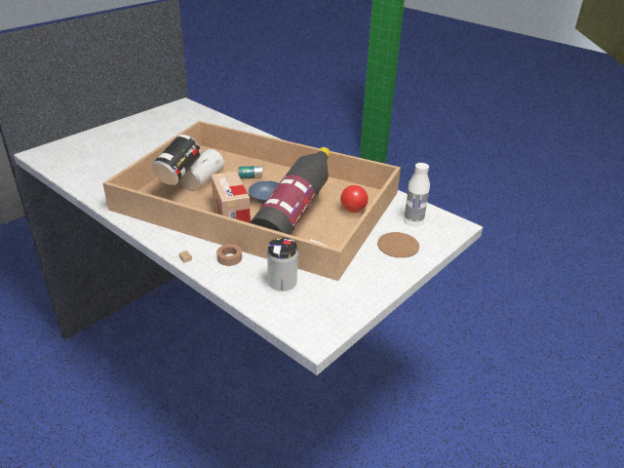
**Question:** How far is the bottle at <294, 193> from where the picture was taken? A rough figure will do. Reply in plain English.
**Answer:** Somewhere near 1.3 meters.

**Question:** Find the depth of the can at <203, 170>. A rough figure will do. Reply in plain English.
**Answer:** Close to 1.5 meters.

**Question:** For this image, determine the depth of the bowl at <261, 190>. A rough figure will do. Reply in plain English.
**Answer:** Looks like 1.5 meters.

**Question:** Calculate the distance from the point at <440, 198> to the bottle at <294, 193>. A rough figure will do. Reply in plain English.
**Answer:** Close to 1.7 meters.

